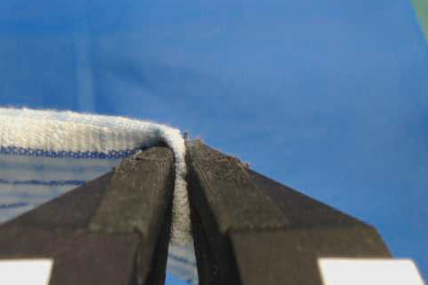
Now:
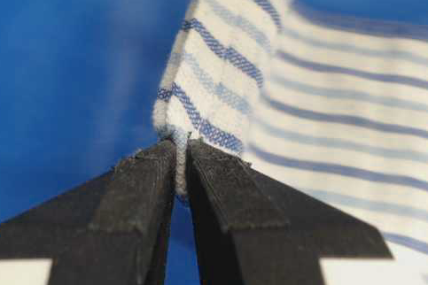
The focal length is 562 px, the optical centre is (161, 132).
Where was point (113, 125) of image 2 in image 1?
out of view
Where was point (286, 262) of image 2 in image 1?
on the gripper
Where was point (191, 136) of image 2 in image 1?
moved
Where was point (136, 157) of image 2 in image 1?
on the gripper
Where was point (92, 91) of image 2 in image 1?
out of view
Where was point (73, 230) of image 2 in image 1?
on the gripper
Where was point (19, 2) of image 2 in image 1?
out of view
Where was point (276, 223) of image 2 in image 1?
on the gripper
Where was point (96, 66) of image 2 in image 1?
out of view
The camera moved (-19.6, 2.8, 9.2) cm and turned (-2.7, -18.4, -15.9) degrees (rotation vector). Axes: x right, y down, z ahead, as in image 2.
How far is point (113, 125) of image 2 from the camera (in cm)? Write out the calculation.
Match in image 1: out of view, so can't triangulate
Depth by eye ≈ 28.4 cm
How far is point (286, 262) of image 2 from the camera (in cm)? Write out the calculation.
Match in image 1: it moves with the camera, so can't triangulate
Depth by eye ≈ 8.7 cm
